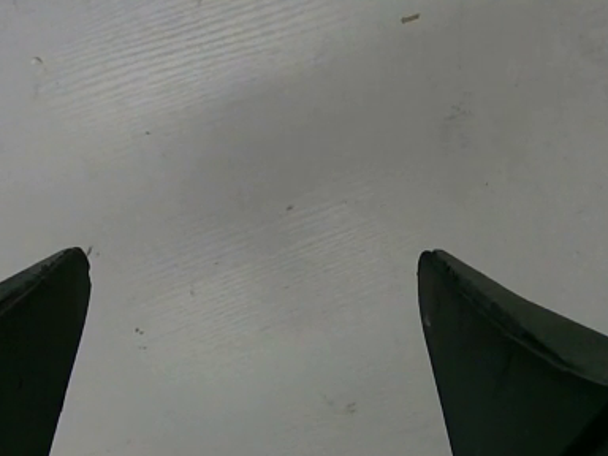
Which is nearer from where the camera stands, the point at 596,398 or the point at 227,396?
the point at 596,398

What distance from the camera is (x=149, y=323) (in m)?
0.36

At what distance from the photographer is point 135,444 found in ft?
1.24

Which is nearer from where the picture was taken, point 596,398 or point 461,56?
point 596,398

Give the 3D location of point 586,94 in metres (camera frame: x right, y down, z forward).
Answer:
(0.157, -0.075, 0.349)

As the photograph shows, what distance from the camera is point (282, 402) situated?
1.246ft

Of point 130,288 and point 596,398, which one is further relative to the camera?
point 130,288

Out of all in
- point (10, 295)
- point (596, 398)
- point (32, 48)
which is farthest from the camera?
point (32, 48)

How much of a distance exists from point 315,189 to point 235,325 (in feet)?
0.30

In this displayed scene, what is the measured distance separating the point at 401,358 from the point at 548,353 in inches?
11.77

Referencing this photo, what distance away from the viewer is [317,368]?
14.81 inches

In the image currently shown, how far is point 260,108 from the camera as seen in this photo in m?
0.34

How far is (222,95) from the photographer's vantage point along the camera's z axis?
0.33m

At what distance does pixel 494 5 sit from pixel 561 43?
43 mm

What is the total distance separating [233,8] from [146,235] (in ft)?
0.43

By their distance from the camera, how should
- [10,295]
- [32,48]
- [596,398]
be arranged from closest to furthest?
[596,398], [10,295], [32,48]

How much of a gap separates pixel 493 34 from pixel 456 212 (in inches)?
3.95

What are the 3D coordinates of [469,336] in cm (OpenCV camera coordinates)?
(3.0, 1.9, 11.5)

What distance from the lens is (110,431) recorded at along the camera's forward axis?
0.38 m

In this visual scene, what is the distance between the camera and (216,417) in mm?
379

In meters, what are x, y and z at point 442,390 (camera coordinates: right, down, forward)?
(0.029, 0.034, 0.134)

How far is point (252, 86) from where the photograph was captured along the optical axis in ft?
1.09

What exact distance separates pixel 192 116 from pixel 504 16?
6.97 inches
